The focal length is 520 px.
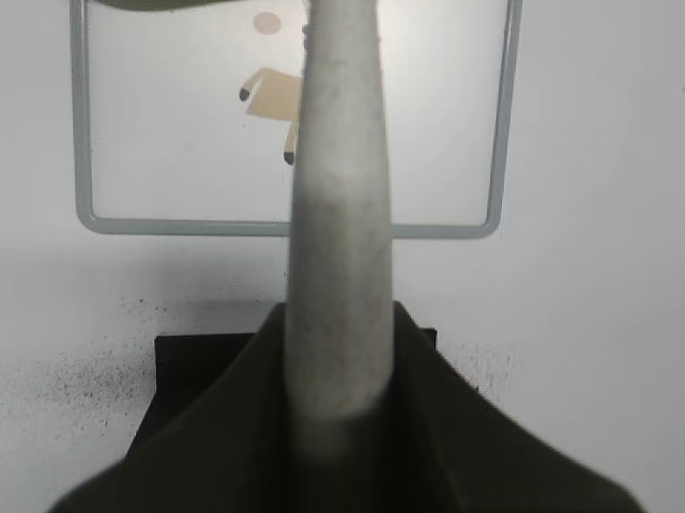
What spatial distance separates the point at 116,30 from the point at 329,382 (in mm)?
235

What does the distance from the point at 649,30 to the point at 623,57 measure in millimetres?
19

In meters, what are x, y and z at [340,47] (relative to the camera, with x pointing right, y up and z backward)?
(-0.001, 0.031, -0.088)

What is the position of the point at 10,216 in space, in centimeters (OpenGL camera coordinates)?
(-17.0, 1.0, -26.9)

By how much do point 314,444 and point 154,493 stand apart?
0.034 meters

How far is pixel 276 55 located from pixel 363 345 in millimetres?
210

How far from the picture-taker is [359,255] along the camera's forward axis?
86mm

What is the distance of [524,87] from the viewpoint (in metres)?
0.281

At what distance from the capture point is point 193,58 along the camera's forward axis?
0.853ft

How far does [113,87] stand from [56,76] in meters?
0.029

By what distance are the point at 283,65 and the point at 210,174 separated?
66mm

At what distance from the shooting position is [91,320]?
11.12 inches

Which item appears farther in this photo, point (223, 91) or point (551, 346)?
point (551, 346)

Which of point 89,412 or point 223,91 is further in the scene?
point 89,412

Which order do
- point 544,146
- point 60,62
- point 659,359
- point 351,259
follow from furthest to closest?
point 659,359 > point 544,146 > point 60,62 > point 351,259

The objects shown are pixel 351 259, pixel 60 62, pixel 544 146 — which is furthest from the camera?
pixel 544 146

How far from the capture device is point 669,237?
30.4 centimetres

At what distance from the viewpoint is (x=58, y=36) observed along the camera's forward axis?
10.11 inches

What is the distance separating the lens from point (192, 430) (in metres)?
0.072

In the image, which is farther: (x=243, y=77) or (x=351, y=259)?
(x=243, y=77)

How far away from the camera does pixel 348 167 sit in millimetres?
86

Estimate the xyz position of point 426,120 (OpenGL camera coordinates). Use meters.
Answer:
(0.043, 0.061, -0.276)

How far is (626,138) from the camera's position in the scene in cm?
29.1
